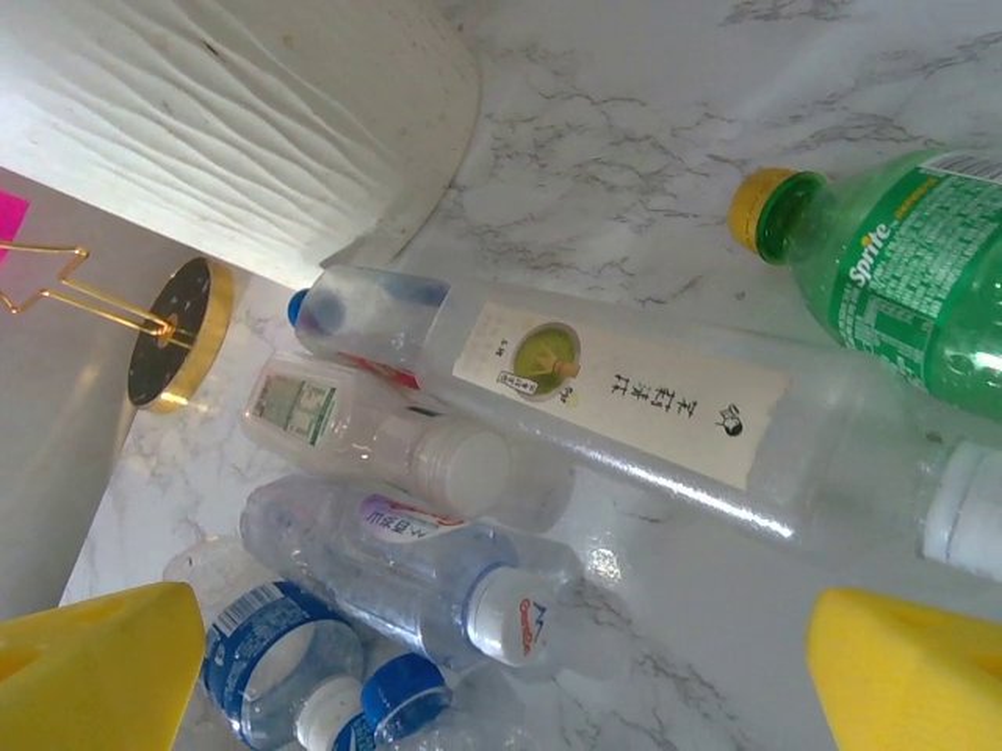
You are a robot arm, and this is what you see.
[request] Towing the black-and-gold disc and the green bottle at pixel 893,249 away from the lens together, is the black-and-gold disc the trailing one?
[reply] No.
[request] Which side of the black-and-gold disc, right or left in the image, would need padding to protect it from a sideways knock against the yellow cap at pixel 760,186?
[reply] Right.
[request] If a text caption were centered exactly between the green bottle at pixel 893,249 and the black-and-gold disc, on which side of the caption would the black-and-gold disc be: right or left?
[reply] Left.
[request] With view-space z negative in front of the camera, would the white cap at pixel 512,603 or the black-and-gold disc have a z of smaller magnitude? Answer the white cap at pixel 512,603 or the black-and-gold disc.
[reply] The white cap.
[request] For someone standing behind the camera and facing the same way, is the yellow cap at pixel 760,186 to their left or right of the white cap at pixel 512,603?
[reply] Right.
